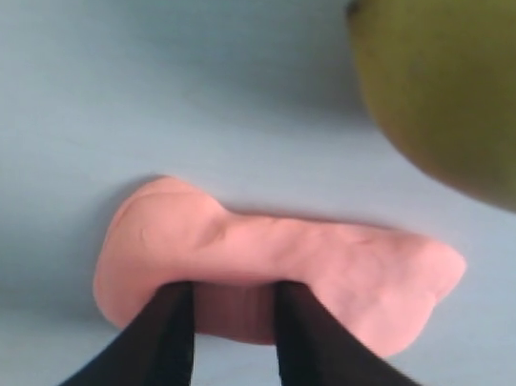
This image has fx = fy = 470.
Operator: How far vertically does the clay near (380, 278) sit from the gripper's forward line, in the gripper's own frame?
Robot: 13 millimeters up
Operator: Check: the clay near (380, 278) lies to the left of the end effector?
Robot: no
